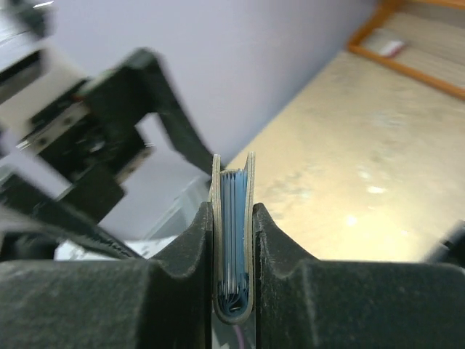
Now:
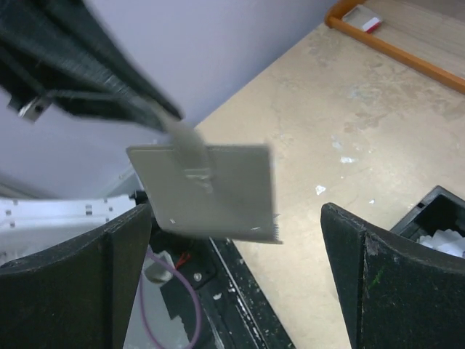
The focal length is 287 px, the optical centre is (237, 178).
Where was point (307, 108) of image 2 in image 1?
[334, 138]
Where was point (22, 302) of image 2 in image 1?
on the gripper
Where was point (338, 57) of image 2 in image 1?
[361, 83]
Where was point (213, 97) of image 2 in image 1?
[246, 132]
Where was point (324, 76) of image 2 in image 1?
[349, 105]
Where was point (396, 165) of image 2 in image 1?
[425, 194]
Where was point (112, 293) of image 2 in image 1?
on the gripper
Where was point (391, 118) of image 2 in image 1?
[419, 144]
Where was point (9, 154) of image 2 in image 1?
hidden
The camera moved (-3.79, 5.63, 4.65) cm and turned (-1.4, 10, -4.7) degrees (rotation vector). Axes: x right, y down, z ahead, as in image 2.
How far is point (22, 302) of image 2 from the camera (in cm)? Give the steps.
Match in image 1: it moves with the camera, so can't triangulate
Depth by eye: about 6.1 cm
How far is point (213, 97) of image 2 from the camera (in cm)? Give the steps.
Match in image 1: (246, 132)
Lens distortion: small
Corrected for the turn = (246, 132) rotated by (1.4, -10, 4.7) degrees = (200, 123)
Shift in y = 123 - 97 = 26 px
Pixels from centre = 123 - 178 = -55 px
Depth = (focal length * move down - pixels from centre * move ahead) / shift = (287 * 5.63 - (-55) * 4.65) / 26 = (1615.81 - (-255.75)) / 26 = 1871.56 / 26 = 72.0 cm
